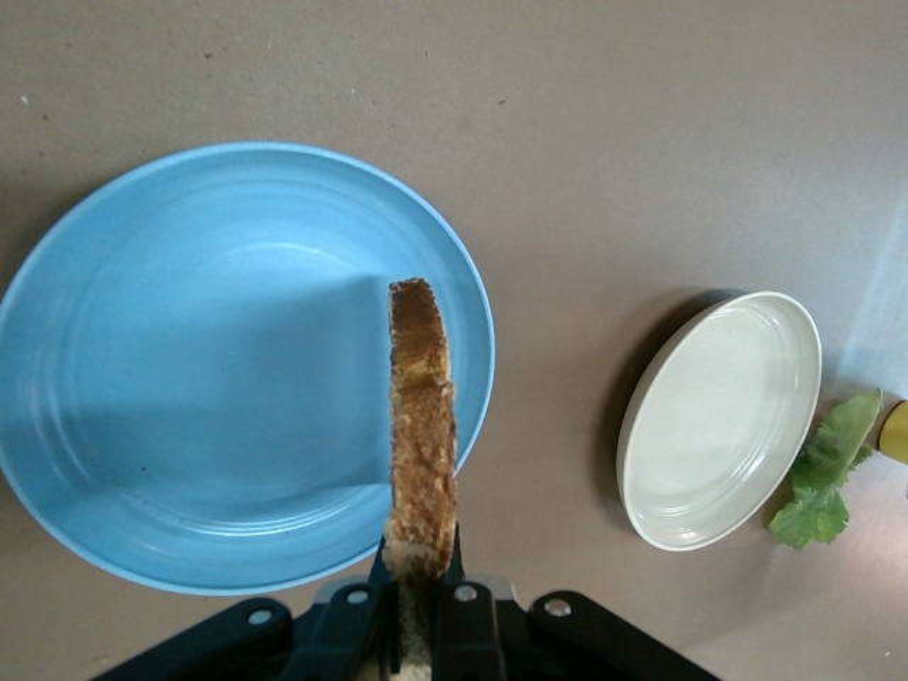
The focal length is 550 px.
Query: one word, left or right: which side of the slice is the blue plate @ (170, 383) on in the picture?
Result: left
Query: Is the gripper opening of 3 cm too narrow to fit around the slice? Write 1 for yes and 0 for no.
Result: 0
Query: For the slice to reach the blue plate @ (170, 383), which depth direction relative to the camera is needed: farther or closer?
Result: farther
